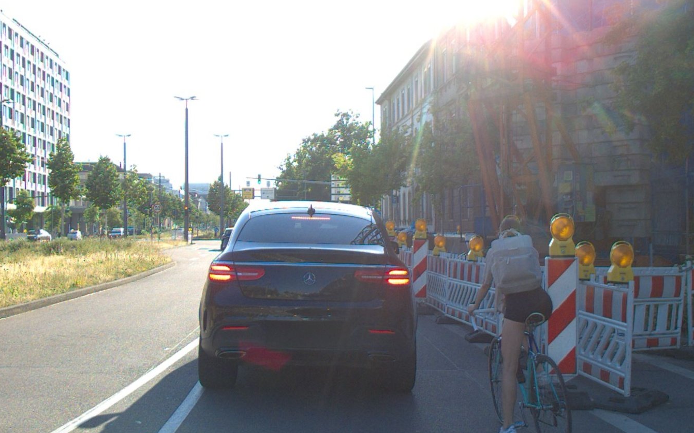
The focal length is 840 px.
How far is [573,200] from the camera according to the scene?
15.1 meters

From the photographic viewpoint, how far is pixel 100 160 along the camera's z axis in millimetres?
49887

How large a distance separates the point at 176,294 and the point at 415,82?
140 ft

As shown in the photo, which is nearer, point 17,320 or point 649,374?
point 649,374

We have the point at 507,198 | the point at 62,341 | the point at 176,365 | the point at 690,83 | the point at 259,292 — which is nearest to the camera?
the point at 259,292

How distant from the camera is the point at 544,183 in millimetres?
15277

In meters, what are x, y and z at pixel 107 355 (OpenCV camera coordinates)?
(-2.78, 1.54, 9.65)

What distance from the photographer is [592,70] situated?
16.9 metres

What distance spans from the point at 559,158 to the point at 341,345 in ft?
37.6

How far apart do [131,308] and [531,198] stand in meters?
7.67

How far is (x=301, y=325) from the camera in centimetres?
691

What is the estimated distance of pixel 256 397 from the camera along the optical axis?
6.94 m

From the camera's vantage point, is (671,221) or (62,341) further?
(671,221)

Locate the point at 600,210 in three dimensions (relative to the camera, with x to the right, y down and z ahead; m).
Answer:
(4.83, -0.11, 16.03)

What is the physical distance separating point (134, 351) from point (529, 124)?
8259mm

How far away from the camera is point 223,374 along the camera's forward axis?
7.58 metres

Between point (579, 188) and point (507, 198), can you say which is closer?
point (579, 188)

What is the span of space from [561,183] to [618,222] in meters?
2.22

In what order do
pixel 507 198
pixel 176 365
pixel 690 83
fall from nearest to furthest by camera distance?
pixel 176 365
pixel 690 83
pixel 507 198

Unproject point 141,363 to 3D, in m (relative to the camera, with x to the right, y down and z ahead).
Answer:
(-2.25, 1.53, 9.06)

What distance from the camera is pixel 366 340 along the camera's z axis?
22.8 ft

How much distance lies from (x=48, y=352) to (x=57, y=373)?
4.71 ft

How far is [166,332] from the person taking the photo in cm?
1156
